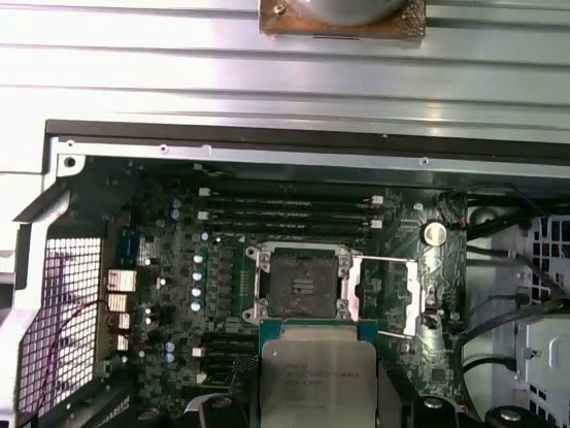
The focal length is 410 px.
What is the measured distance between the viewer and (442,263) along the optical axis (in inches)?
14.11

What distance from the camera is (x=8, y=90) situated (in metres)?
0.397

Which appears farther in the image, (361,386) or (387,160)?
(387,160)

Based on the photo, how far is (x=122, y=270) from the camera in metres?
0.335

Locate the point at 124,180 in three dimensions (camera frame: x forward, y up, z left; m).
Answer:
(0.304, 0.024, 0.119)

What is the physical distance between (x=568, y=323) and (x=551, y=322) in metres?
0.011

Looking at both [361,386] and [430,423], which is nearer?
[430,423]

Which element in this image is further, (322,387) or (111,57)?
(111,57)

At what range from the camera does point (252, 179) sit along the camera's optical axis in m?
0.364

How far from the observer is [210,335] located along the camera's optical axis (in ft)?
1.164

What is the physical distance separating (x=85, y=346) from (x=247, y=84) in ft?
0.868

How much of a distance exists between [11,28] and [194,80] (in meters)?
0.188

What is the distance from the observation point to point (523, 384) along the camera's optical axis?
1.189 feet

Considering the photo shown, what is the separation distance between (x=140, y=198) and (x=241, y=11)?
0.204 m

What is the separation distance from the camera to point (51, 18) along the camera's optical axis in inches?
15.72

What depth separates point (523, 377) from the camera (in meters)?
0.277

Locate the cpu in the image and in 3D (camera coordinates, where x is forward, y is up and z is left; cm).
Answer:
[316,381], at (15.0, -6.1, -1.2)

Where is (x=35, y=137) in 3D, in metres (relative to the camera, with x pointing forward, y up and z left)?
(0.217, 0.040, 0.132)
